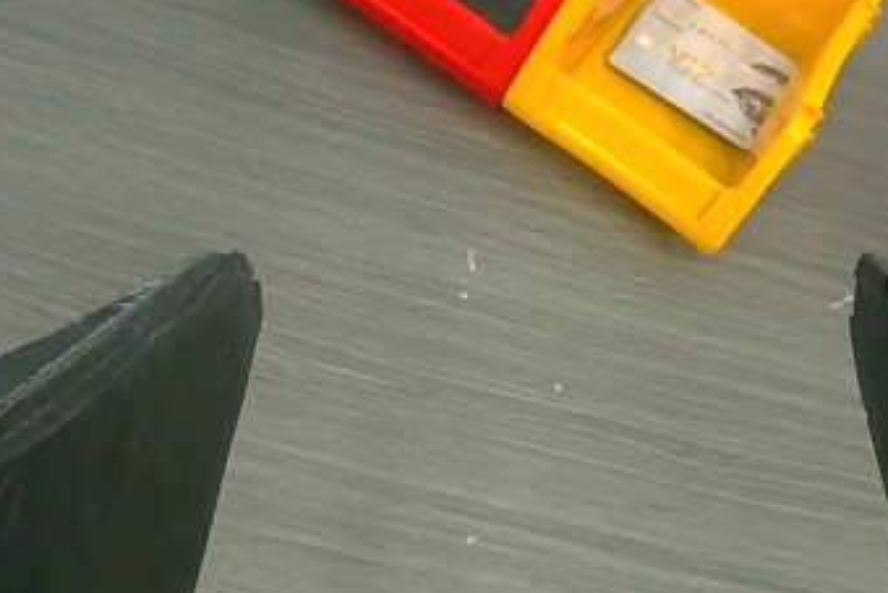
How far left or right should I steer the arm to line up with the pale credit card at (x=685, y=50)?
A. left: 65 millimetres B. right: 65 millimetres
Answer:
B.
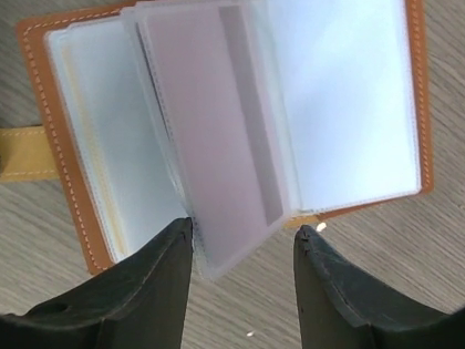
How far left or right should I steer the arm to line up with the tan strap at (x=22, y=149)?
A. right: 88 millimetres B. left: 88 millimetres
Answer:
B.
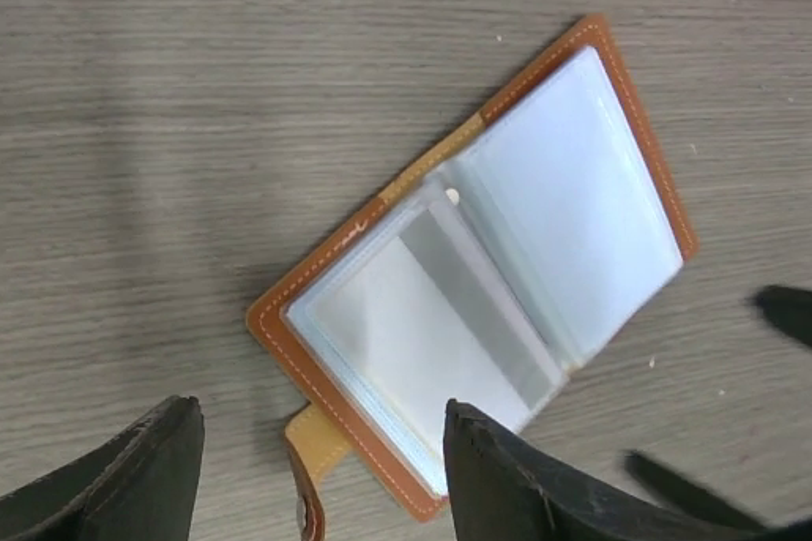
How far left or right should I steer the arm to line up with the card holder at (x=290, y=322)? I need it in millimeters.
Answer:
Left: 10 millimetres
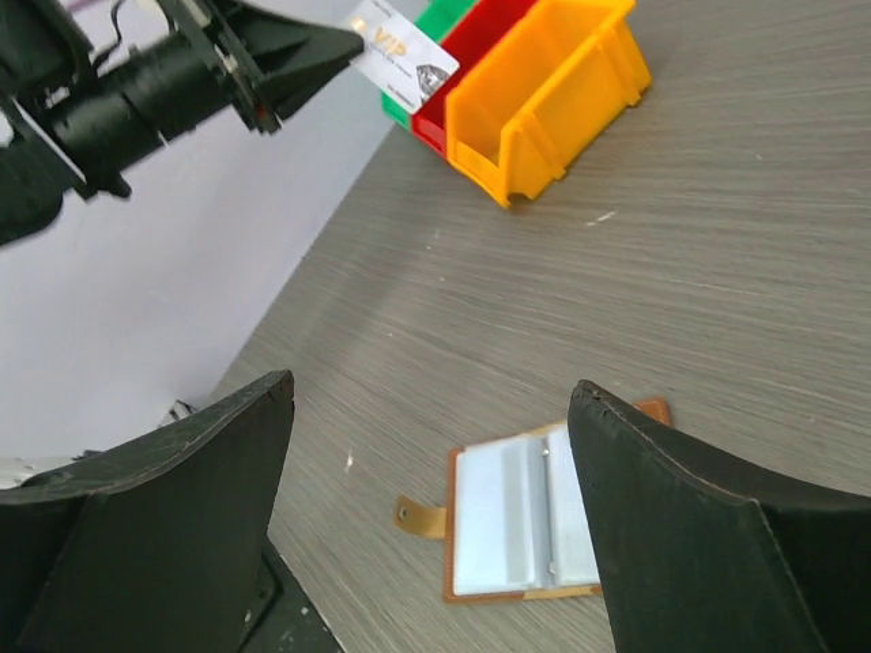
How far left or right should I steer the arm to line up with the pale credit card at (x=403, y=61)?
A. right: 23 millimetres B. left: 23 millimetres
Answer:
B.
